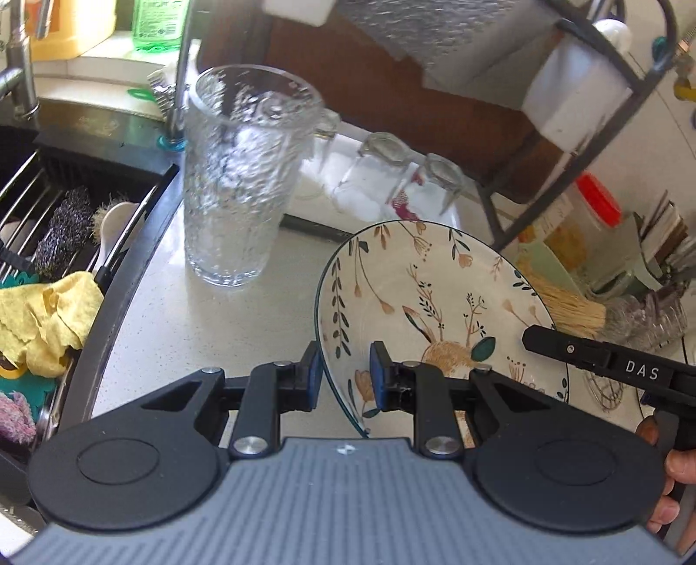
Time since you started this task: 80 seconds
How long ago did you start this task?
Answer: 80 seconds ago
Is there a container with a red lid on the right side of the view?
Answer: Yes, there is a container with a red lid on the right.
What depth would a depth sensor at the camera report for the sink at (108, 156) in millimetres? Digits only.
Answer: 279
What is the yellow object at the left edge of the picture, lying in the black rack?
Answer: It is a crumpled yellow cloth.
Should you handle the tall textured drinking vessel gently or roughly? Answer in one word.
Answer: Gently
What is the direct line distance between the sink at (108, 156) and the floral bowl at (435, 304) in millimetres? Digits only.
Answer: 371
